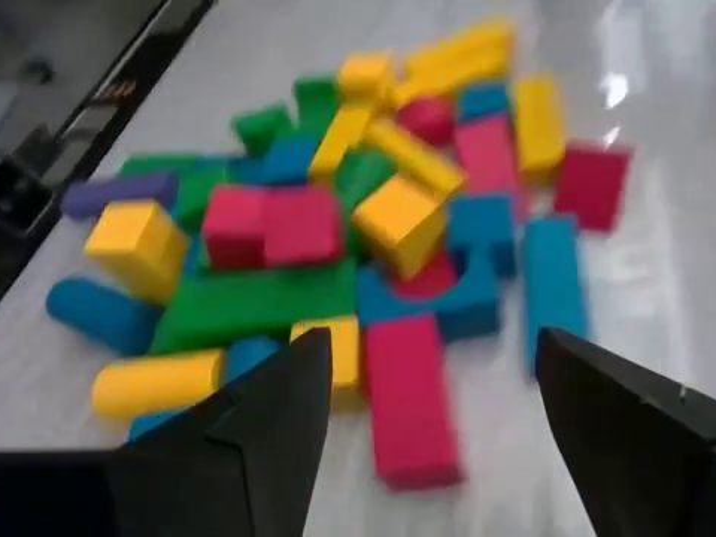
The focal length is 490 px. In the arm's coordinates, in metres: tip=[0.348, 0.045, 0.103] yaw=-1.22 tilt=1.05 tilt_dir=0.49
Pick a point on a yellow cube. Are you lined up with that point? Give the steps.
Yellow cube: at (136, 243)
Going straight down, the gripper lands at: (475, 478)
Gap right in the picture: about -0.141 m
Gap up in the picture: about 0.095 m
Picture right, in the arm's axes = (cos(yaw), sin(yaw)) = (cos(-1.22), sin(-1.22)) = (0.344, -0.939)
Picture up, in the arm's axes = (-sin(yaw), cos(yaw)) = (0.939, 0.344)
Move = gap right * picture right + gap up * picture up = -0.141 * (0.344, -0.939) + 0.095 * (0.939, 0.344) = (0.041, 0.165) m
Goal = tip + move = (0.348, 0.045) + (0.041, 0.165) = (0.389, 0.210) m
Distance to move = sqrt(0.041^2 + 0.165^2) = 0.170 m
Lined up (within 0.02 m)? 0.170 >= 0.02, so no
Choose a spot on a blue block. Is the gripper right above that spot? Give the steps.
Blue block: at (112, 318)
Going straight down, the gripper lands at: (475, 478)
Gap right in the picture: about -0.171 m
Gap up in the picture: about 0.079 m
Picture right, in the arm's axes = (cos(yaw), sin(yaw)) = (cos(-1.22), sin(-1.22)) = (0.344, -0.939)
Picture up, in the arm's axes = (-sin(yaw), cos(yaw)) = (0.939, 0.344)
Move = gap right * picture right + gap up * picture up = -0.171 * (0.344, -0.939) + 0.079 * (0.939, 0.344) = (0.015, 0.188) m
Goal = tip + move = (0.348, 0.045) + (0.015, 0.188) = (0.363, 0.233) m
Distance to move = sqrt(0.015^2 + 0.188^2) = 0.189 m
Lined up (within 0.02 m)? 0.189 >= 0.02, so no
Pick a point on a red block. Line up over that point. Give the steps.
Red block: at (413, 431)
Going straight down, the gripper lands at: (475, 478)
Gap right in the picture: about -0.019 m
Gap up in the picture: about 0.010 m
Picture right, in the arm's axes = (cos(yaw), sin(yaw)) = (cos(-1.22), sin(-1.22)) = (0.344, -0.939)
Picture up, in the arm's axes = (-sin(yaw), cos(yaw)) = (0.939, 0.344)
Move = gap right * picture right + gap up * picture up = -0.019 * (0.344, -0.939) + 0.010 * (0.939, 0.344) = (0.003, 0.021) m
Goal = tip + move = (0.348, 0.045) + (0.003, 0.021) = (0.351, 0.066) m
Distance to move = sqrt(0.003^2 + 0.021^2) = 0.021 m
Lined up to begin with (within 0.02 m)? 0.021 >= 0.02, so no
